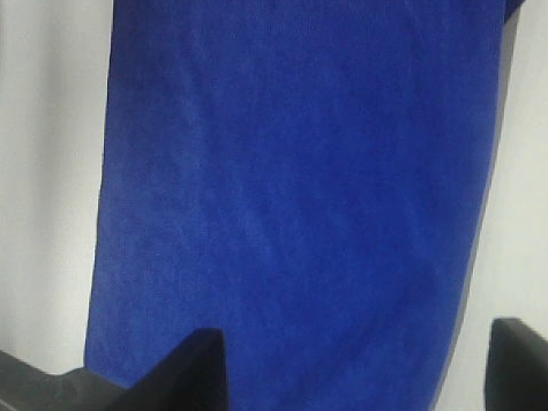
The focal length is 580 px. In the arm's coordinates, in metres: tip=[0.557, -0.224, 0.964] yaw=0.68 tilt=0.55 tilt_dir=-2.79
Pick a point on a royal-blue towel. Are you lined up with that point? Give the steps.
Royal-blue towel: at (300, 125)
Spot straight below the gripper: (546, 206)
Error right in the picture ≈ -0.157 m
Error up in the picture ≈ 0.038 m
Picture right, in the arm's axes = (cos(yaw), sin(yaw)) = (cos(0.68), sin(0.68)) = (0.778, 0.629)
Picture up, in the arm's axes = (-sin(yaw), cos(yaw)) = (-0.629, 0.778)
Move = error right × picture right + error up × picture up = -0.157 × (0.778, 0.629) + 0.038 × (-0.629, 0.778) = (-0.146, -0.069) m
Goal = tip + move = (0.557, -0.224) + (-0.146, -0.069) = (0.411, -0.293) m
Length of the move = √((-0.146)² + (-0.069)²) = 0.161 m
Lined up (within 0.02 m)? 0.161 ≥ 0.02, so no
